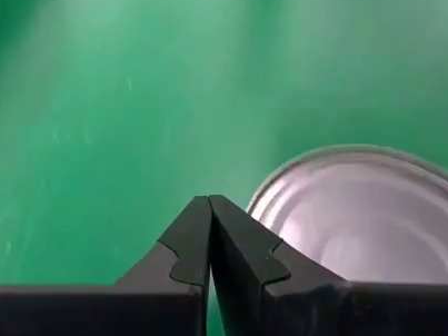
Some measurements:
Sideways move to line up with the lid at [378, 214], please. 5.8 centimetres to the right
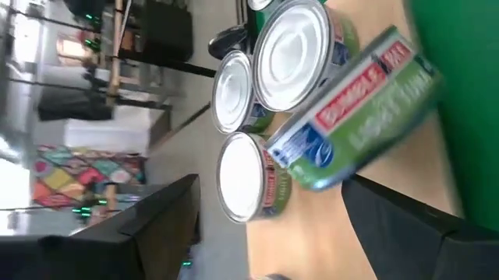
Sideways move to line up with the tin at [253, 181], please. 0.8 centimetres to the left
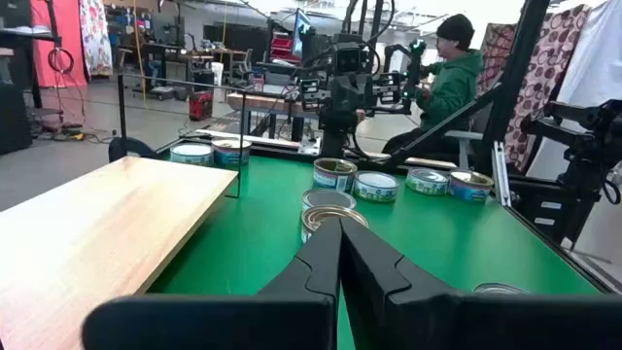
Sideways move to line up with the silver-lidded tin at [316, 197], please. 0.7 centimetres to the left
